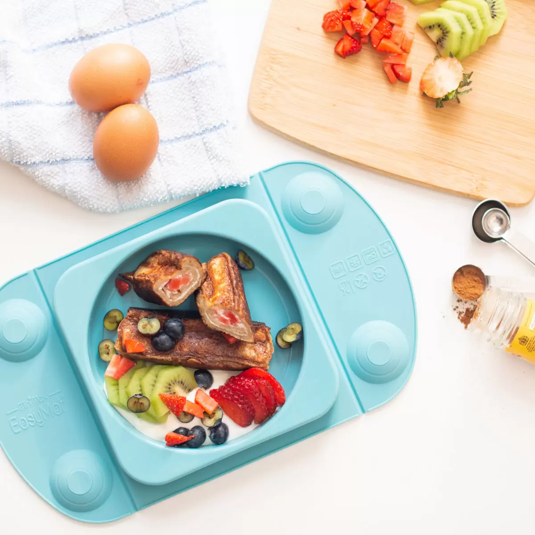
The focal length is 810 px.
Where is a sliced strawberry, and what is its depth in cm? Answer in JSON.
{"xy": [250, 395], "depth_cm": 57.7}
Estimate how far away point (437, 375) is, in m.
0.623
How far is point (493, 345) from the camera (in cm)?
62.4
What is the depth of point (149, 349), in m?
0.579
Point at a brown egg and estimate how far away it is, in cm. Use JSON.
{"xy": [109, 77], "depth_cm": 55.7}
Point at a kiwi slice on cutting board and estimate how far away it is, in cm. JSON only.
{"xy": [463, 34], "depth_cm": 59.4}
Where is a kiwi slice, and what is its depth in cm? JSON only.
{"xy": [150, 385], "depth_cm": 57.9}
